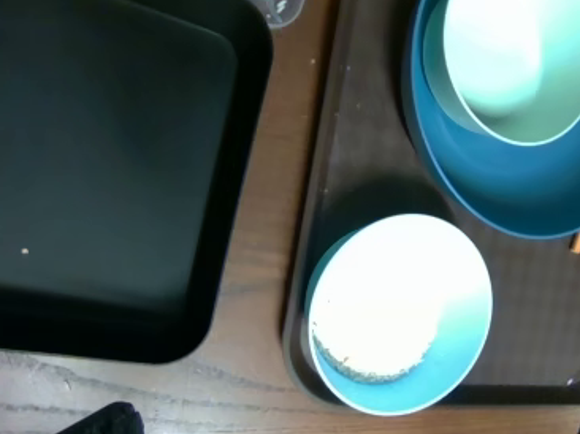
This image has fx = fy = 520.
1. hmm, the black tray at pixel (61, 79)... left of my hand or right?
Left
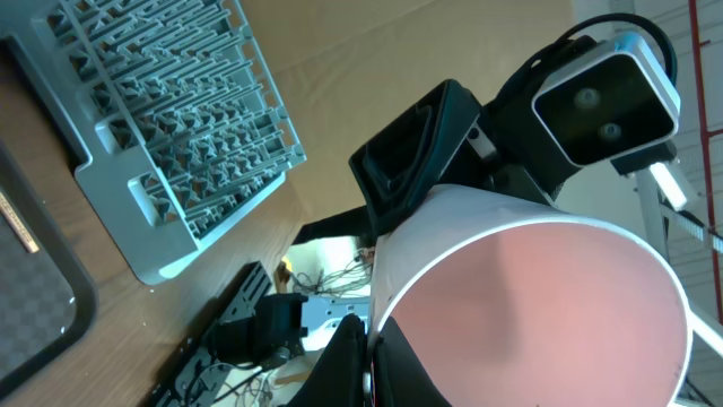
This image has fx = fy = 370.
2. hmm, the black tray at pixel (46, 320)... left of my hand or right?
Left
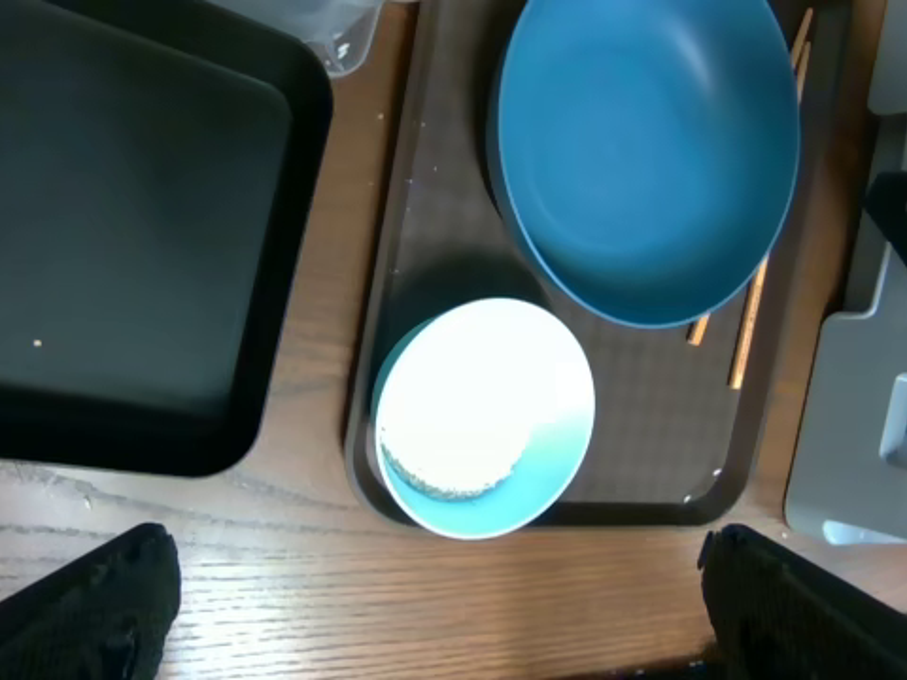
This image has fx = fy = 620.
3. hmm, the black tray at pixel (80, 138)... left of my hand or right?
Left
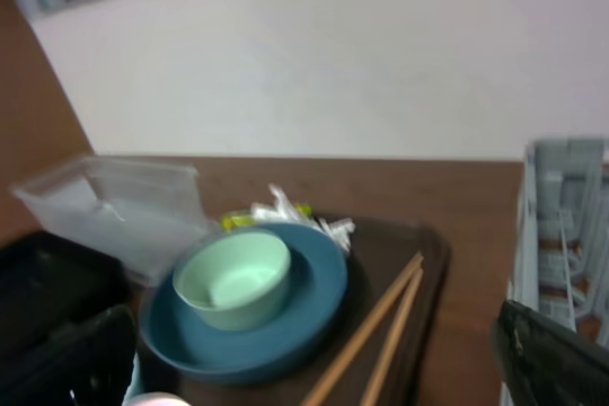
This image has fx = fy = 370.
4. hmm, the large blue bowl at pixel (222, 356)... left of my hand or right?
Left
